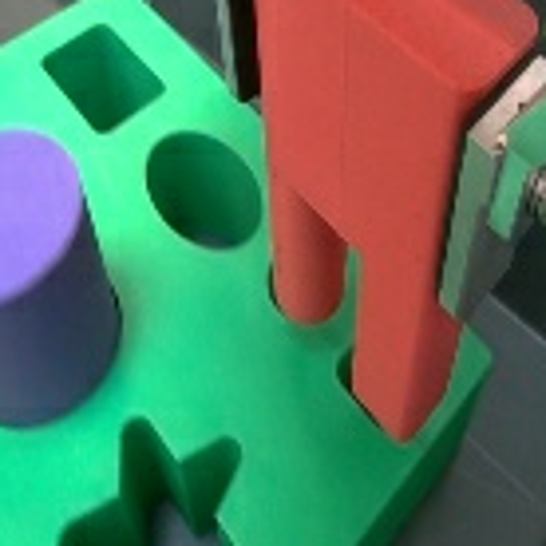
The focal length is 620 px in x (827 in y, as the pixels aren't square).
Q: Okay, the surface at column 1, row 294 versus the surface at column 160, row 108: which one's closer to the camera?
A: the surface at column 1, row 294
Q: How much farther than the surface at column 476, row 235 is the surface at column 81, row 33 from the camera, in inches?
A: 7 in
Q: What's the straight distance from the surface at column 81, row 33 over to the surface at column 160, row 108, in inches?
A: 2 in
